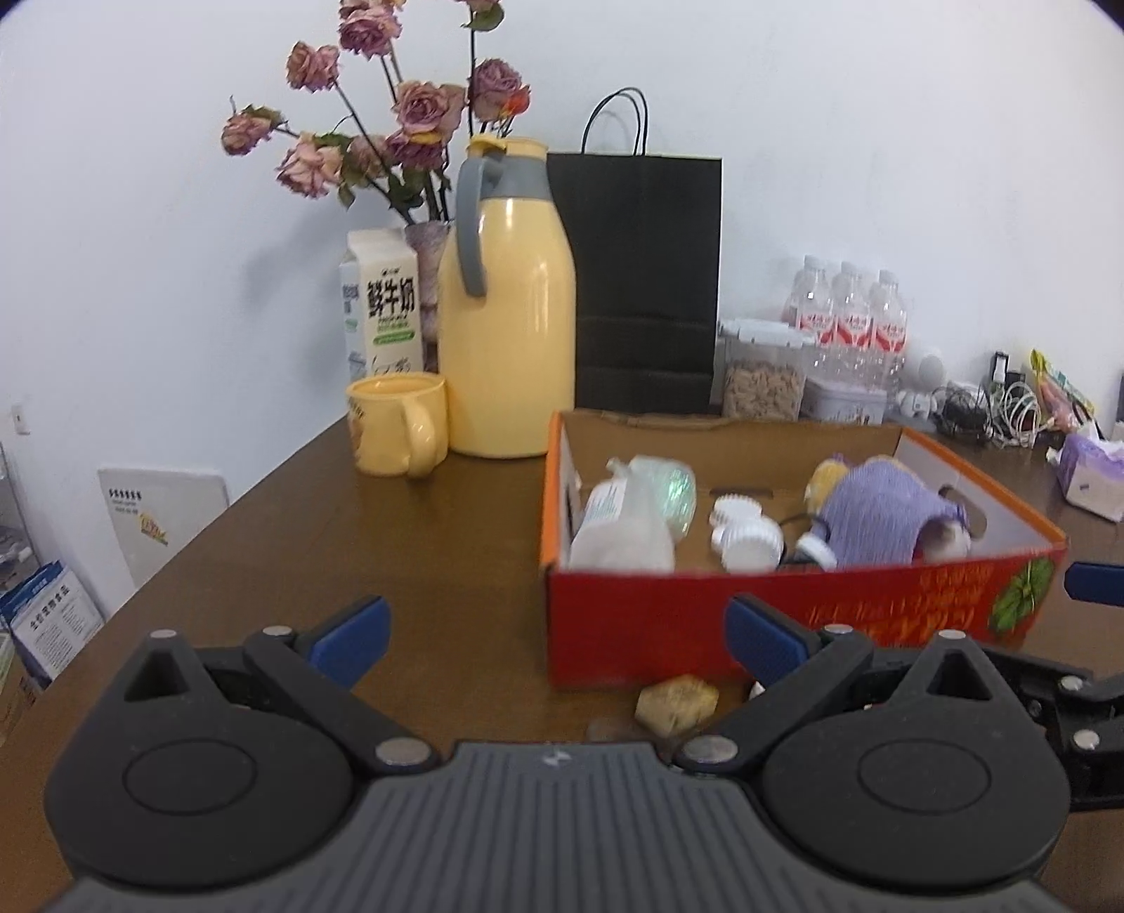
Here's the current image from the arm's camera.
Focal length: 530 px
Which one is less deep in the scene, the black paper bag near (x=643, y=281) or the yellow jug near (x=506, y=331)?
the yellow jug
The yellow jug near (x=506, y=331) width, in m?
~0.133 m
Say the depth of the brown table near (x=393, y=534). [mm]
~372 mm
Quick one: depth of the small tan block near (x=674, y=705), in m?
~0.208 m
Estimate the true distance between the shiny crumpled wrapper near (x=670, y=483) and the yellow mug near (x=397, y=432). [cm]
~24.6 cm
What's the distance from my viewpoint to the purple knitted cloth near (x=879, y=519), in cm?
~27.3 cm
